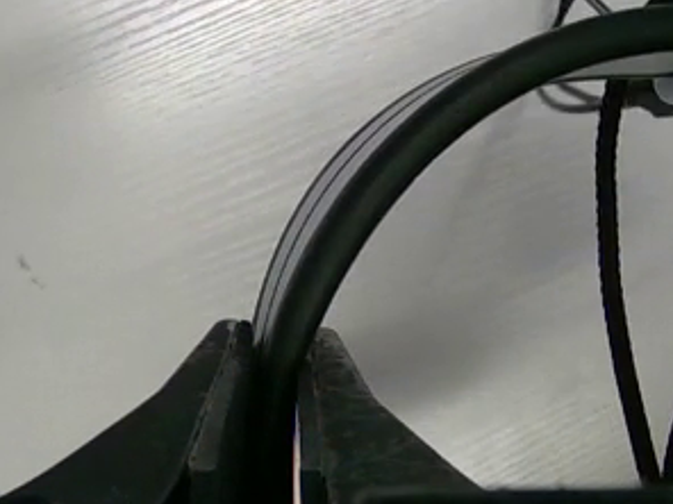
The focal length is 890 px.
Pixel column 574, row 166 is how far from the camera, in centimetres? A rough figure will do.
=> Approximately 34 cm.
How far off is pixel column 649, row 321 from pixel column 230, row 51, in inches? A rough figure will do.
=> approx 7 in
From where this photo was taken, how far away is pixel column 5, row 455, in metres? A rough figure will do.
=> 0.30 m or so.
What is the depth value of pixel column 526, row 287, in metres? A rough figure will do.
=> Its depth is about 0.33 m.
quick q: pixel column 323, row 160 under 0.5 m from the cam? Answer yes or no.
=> yes
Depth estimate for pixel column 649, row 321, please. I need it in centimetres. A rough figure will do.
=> 34 cm from the camera.
